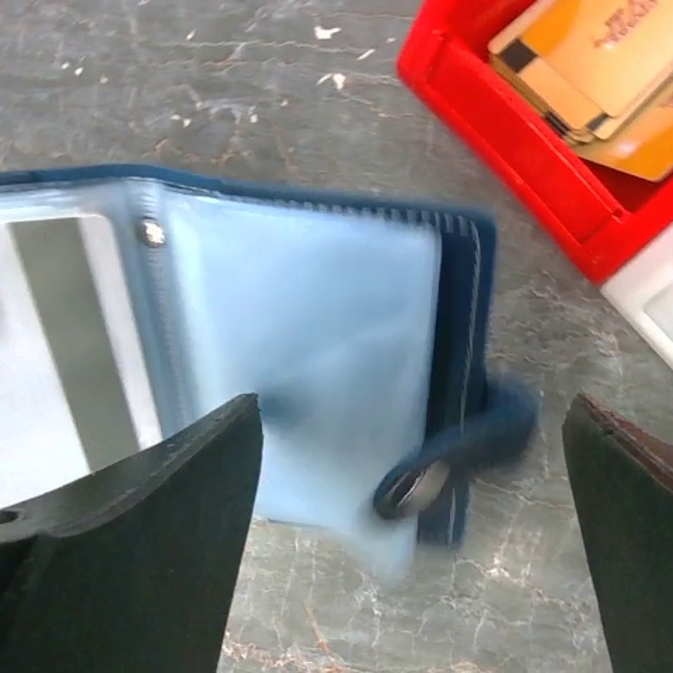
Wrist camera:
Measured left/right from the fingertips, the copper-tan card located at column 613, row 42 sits 8.1 centimetres right.
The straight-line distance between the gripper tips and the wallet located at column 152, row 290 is 6.6 centimetres.
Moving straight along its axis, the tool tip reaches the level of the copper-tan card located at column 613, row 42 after 16.8 centimetres.
